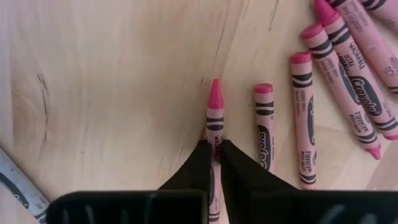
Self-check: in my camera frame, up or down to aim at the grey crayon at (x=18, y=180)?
down

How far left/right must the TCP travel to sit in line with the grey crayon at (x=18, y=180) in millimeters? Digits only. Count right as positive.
-102

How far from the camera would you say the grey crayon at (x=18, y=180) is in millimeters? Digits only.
102

